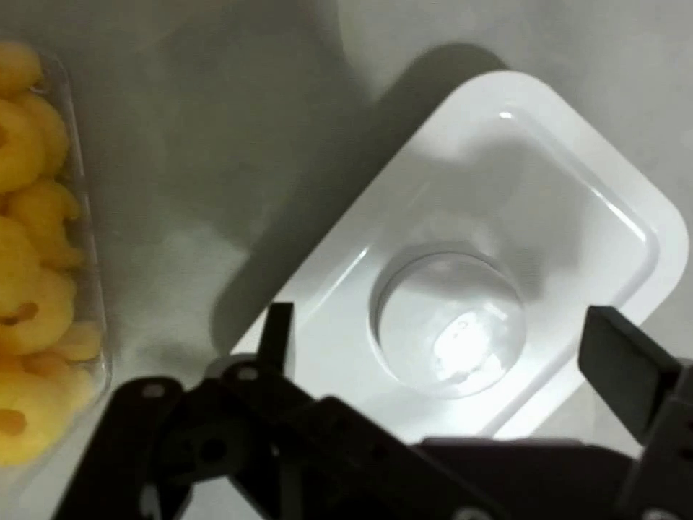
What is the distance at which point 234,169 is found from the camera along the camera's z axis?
0.692 ft

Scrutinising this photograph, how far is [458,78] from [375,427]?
0.504 ft

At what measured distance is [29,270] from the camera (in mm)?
172

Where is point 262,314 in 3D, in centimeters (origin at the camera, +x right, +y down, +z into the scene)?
(-3.4, 2.2, 21.6)

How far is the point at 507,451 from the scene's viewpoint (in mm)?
94

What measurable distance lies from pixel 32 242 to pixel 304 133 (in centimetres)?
10.4

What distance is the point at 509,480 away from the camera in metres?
0.087

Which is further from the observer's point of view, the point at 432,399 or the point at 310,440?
the point at 432,399

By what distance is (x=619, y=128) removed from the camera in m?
0.206

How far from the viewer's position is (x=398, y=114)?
20.6 cm

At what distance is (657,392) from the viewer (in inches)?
4.87

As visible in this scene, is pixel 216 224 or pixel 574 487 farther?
pixel 216 224

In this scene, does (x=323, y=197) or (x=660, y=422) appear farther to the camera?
(x=323, y=197)

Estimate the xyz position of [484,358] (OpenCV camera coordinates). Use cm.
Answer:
(5.6, 4.0, 21.3)

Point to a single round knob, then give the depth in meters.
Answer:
[451,328], 0.210 meters

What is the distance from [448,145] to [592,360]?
3.74 inches

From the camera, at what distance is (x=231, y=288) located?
0.222m

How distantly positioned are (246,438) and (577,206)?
16.2 cm
